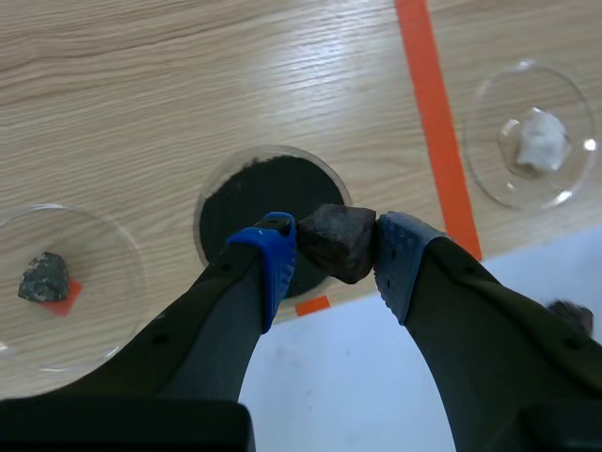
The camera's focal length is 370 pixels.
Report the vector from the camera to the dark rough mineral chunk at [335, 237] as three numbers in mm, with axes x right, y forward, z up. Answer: 11, 134, -2
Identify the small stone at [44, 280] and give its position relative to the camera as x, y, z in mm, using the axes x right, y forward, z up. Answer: -130, 184, -24
